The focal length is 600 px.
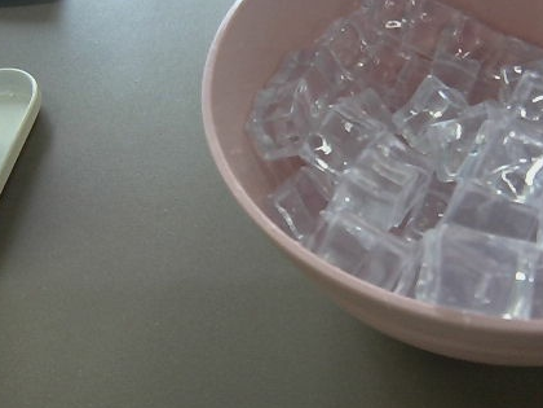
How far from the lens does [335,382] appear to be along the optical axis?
23.5 cm

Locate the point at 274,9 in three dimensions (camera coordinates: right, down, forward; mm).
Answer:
(1, -78, 239)

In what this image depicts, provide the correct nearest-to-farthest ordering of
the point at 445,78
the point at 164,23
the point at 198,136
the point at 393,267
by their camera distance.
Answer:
the point at 393,267, the point at 445,78, the point at 198,136, the point at 164,23

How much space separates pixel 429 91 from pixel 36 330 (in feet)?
0.660

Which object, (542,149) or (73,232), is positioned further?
(73,232)

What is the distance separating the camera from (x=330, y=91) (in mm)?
241

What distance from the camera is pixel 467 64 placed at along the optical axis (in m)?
0.254

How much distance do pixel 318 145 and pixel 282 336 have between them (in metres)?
0.084

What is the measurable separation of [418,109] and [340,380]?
109 millimetres

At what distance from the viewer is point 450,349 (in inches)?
6.49

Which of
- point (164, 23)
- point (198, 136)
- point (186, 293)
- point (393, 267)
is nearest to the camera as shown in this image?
point (393, 267)

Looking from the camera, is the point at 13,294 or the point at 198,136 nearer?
the point at 13,294

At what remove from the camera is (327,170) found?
0.211m

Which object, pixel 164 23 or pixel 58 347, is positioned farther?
pixel 164 23

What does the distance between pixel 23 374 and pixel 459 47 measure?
237 millimetres

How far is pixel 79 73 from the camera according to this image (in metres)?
0.387

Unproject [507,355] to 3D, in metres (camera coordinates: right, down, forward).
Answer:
(0.062, 0.040, 0.156)

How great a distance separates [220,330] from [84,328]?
6.3 cm

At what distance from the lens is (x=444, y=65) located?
0.256 meters

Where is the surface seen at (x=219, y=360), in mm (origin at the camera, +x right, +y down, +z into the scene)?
(-21, 64, 251)

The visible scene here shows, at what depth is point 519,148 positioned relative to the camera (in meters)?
0.187

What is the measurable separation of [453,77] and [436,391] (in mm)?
128

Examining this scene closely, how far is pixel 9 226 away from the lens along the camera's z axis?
32.0 centimetres
